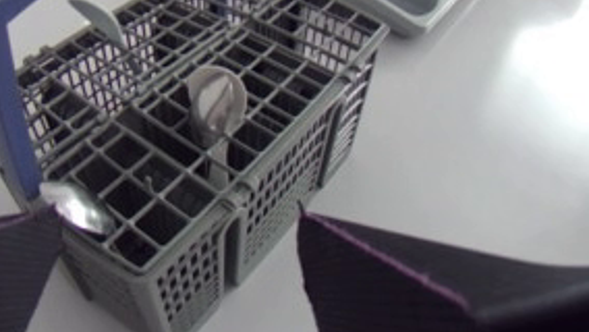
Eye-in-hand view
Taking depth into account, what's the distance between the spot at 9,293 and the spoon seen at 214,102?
about 0.136 m

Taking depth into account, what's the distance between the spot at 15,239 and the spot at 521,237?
about 0.353 m

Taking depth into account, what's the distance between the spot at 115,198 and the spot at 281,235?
about 0.145 m

